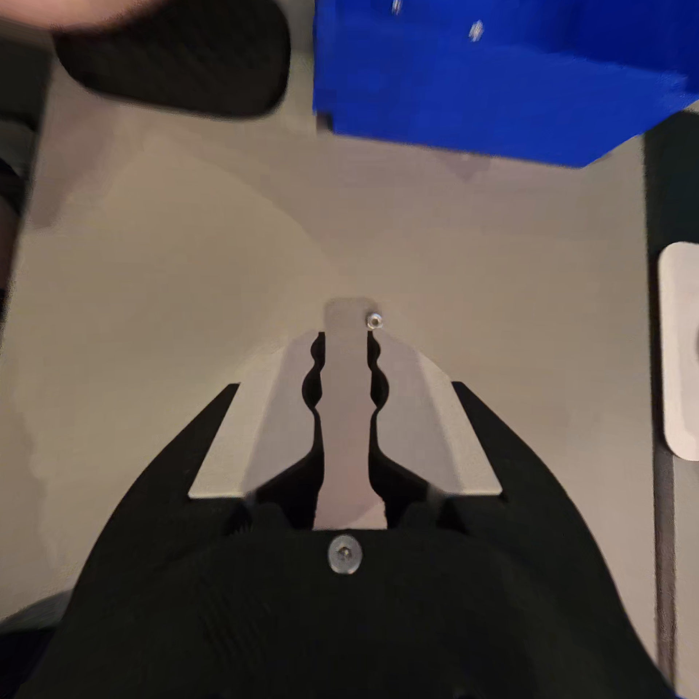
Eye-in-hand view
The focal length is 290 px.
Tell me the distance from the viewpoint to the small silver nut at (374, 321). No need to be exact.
10 inches
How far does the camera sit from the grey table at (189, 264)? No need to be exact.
10 inches
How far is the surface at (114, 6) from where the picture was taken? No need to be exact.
8 inches
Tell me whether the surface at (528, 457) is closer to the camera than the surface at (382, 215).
yes
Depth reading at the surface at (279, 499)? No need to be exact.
3 inches
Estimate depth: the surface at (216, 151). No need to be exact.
10 inches
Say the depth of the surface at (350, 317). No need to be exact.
10 inches
